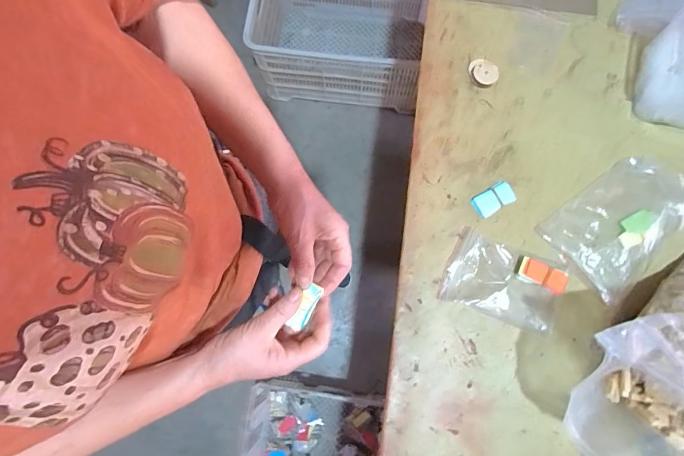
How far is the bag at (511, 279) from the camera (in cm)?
57.1
